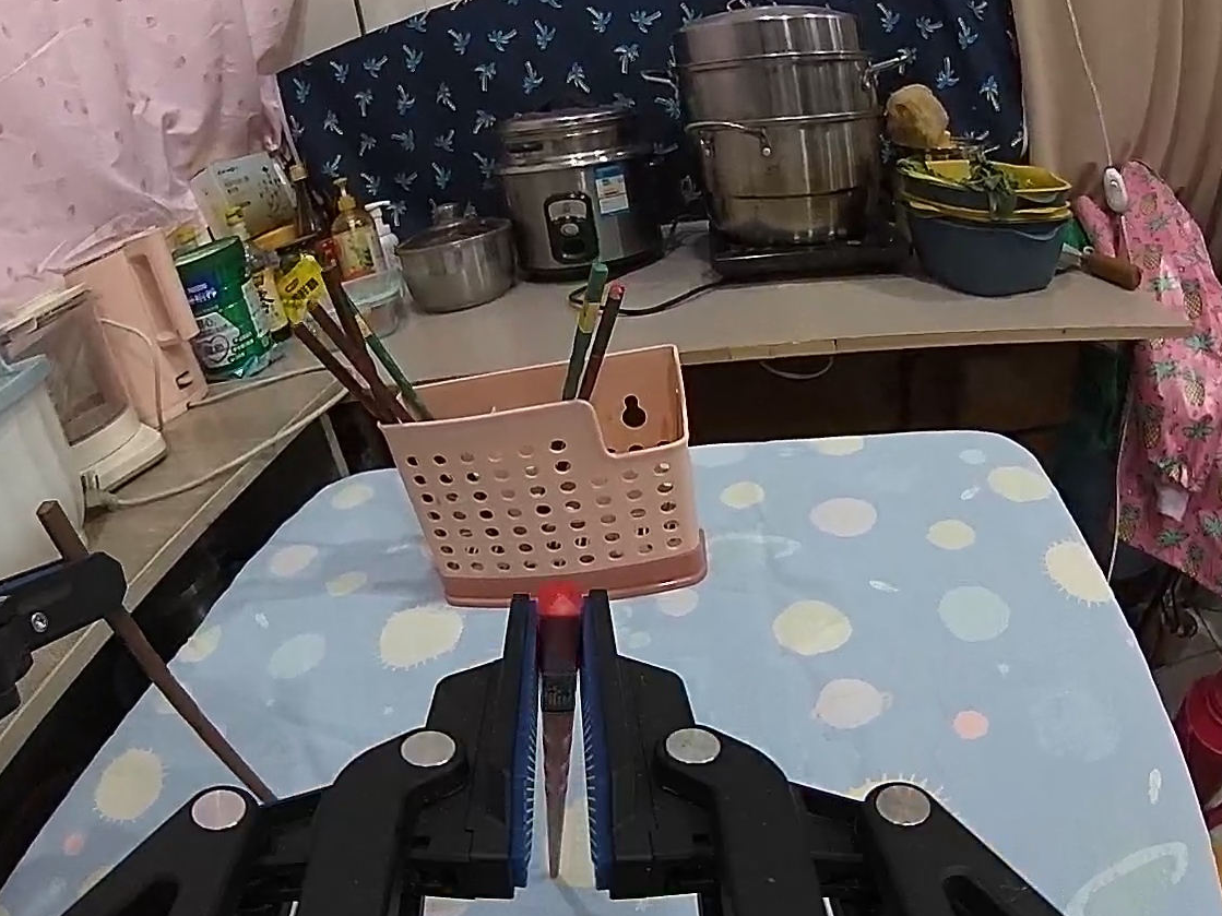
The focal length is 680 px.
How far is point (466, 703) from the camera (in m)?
0.089
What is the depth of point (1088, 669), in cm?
27.8
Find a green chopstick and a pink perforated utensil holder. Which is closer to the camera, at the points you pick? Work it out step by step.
Green chopstick: at (596, 275), depth: about 31.8 cm
Pink perforated utensil holder: at (530, 487), depth: about 41.2 cm
Comparison: 31.8 < 41.2
Closer: green chopstick
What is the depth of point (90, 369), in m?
0.716
